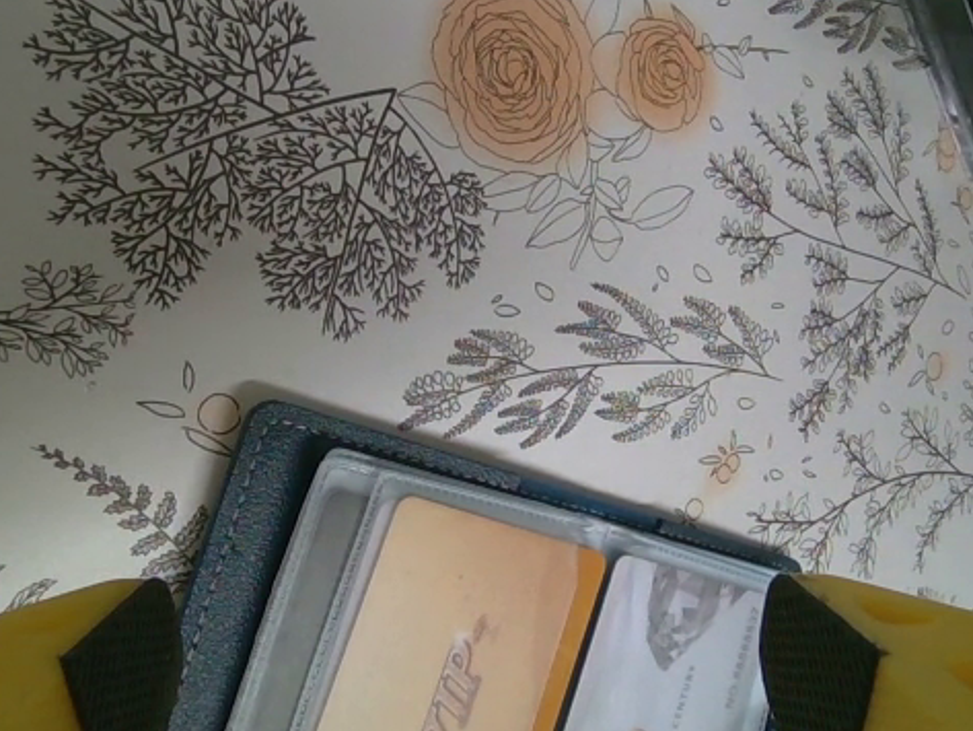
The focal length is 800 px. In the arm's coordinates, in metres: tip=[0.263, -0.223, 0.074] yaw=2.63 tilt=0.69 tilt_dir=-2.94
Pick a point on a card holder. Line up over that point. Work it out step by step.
Card holder: pixel (289, 441)
Spot straight below the gripper: (310, 517)
Offset right in the picture ≈ -0.002 m
Offset up in the picture ≈ 0.013 m
Picture right, in the arm's axes = (cos(yaw), sin(yaw)) = (cos(2.63), sin(2.63)) = (-0.872, 0.490)
Picture up, in the arm's axes = (-sin(yaw), cos(yaw)) = (-0.490, -0.872)
Move = offset right * picture right + offset up * picture up = -0.002 * (-0.872, 0.490) + 0.013 * (-0.490, -0.872) = (-0.005, -0.012) m
New position = tip + move = (0.263, -0.223) + (-0.005, -0.012) = (0.258, -0.235) m
Distance to move = sqrt((-0.005)^2 + (-0.012)^2) = 0.013 m
Lined up before moving (within 0.02 m)? 0.013 < 0.02, so yes
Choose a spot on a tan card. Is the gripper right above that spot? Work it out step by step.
Tan card: pixel (472, 622)
Spot straight below the gripper: (310, 517)
Offset right in the picture ≈ 0.033 m
Offset up in the picture ≈ -0.025 m
Picture right, in the arm's axes = (cos(yaw), sin(yaw)) = (cos(2.63), sin(2.63)) = (-0.872, 0.490)
Picture up, in the arm's axes = (-sin(yaw), cos(yaw)) = (-0.490, -0.872)
Move = offset right * picture right + offset up * picture up = 0.033 * (-0.872, 0.490) + (-0.025) * (-0.490, -0.872) = (-0.017, 0.038) m
New position = tip + move = (0.263, -0.223) + (-0.017, 0.038) = (0.246, -0.185) m
Distance to move = sqrt((-0.017)^2 + 0.038^2) = 0.042 m
Lined up (within 0.02 m)? 0.042 >= 0.02, so no
